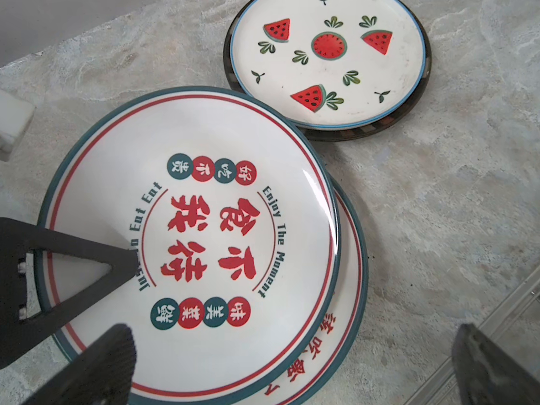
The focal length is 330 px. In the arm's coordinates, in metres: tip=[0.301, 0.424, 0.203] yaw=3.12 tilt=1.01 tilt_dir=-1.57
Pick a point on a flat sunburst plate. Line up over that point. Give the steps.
Flat sunburst plate: pixel (343, 345)
Spot straight below the gripper: (287, 359)
Offset right in the picture ≈ 0.038 m
Offset up in the picture ≈ 0.008 m
Picture right, in the arm's axes = (cos(yaw), sin(yaw)) = (cos(3.12), sin(3.12)) = (-1.000, 0.022)
Picture up, in the arm's axes = (-sin(yaw), cos(yaw)) = (-0.022, -1.000)
Move = offset right × picture right + offset up × picture up = 0.038 × (-1.000, 0.022) + 0.008 × (-0.022, -1.000) = (-0.038, -0.007) m
Goal = tip + move = (0.301, 0.424) + (-0.038, -0.007) = (0.263, 0.417) m
Distance to move = √((-0.038)² + (-0.007)²) = 0.039 m
Lined up before the move (within 0.02 m)? 0.039 ≥ 0.02, so no
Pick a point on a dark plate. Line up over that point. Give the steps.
Dark plate: pixel (339, 135)
Spot straight below the gripper: (287, 359)
Offset right in the picture ≈ 0.049 m
Offset up in the picture ≈ 0.168 m
Picture right, in the arm's axes = (cos(yaw), sin(yaw)) = (cos(3.12), sin(3.12)) = (-1.000, 0.022)
Picture up, in the arm's axes = (-sin(yaw), cos(yaw)) = (-0.022, -1.000)
Move = offset right × picture right + offset up × picture up = 0.049 × (-1.000, 0.022) + 0.168 × (-0.022, -1.000) = (-0.053, -0.167) m
Goal = tip + move = (0.301, 0.424) + (-0.053, -0.167) = (0.248, 0.257) m
Distance to move = √((-0.053)² + (-0.167)²) = 0.175 m
Lined up before the move (within 0.02 m)? 0.175 ≥ 0.02, so no
